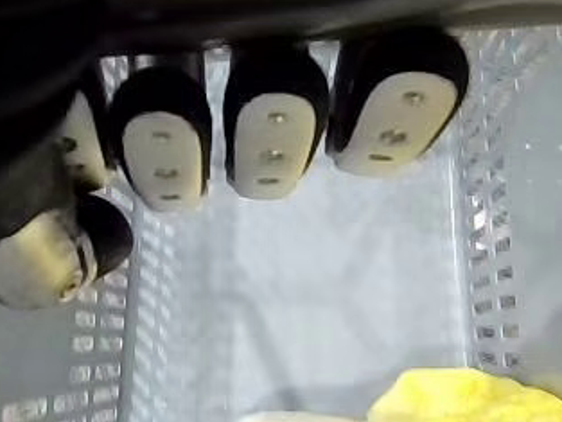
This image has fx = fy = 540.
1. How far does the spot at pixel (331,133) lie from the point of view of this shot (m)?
About 0.107 meters
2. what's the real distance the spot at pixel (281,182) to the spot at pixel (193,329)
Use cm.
About 26.3 centimeters
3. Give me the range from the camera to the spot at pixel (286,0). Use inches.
About 2.7 inches
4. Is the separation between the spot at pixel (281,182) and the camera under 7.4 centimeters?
No
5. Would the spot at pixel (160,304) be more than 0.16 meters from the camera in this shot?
Yes
